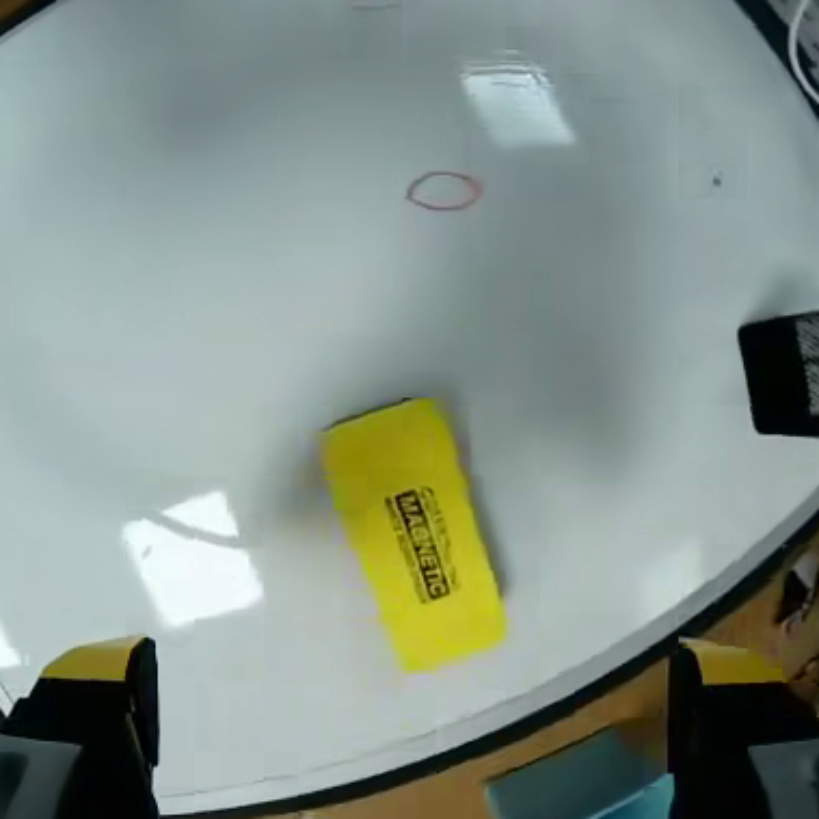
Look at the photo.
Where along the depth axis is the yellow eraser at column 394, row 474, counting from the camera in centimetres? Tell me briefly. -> Roughly 16.9 cm.
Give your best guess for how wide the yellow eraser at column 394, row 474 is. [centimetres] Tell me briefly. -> Maybe 4.6 cm.
